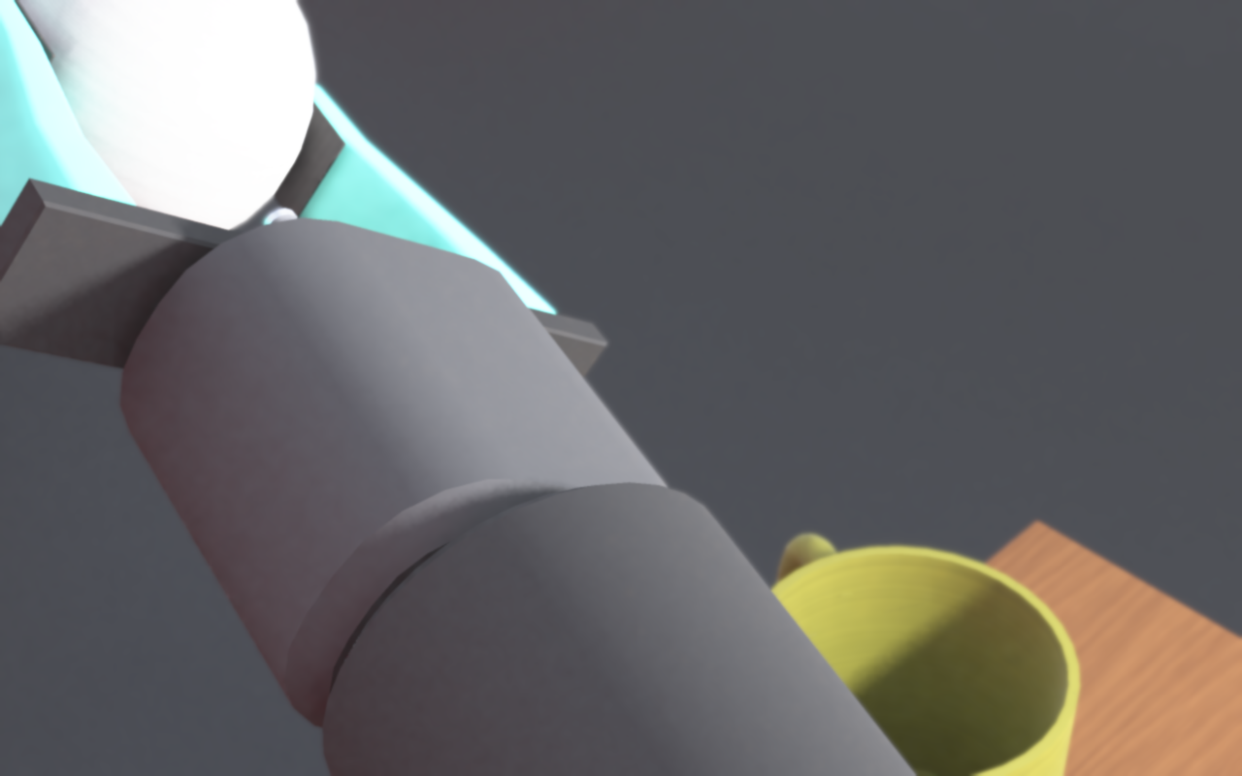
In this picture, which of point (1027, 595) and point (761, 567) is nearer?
point (1027, 595)

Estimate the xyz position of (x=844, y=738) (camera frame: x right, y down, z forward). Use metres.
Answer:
(0.025, 0.040, 0.292)

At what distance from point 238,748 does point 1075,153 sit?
93.2 cm

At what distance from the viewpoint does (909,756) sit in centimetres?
78.1

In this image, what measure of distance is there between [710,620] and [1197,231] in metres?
1.852

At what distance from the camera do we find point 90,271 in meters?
0.340

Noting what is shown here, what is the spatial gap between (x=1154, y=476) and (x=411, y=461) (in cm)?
159.3

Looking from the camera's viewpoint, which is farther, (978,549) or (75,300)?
(978,549)

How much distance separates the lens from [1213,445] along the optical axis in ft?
6.169

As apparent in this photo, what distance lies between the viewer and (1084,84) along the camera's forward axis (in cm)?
225.4

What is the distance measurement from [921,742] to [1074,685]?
0.095 m

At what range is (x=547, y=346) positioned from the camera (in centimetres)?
35.9

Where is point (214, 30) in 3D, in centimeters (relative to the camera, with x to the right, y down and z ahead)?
(-6.2, -5.4, 38.9)

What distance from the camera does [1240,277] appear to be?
2.040 metres

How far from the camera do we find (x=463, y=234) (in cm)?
41.2

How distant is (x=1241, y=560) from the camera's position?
70.31 inches

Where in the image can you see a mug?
[939, 655]

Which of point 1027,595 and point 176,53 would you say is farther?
point 1027,595
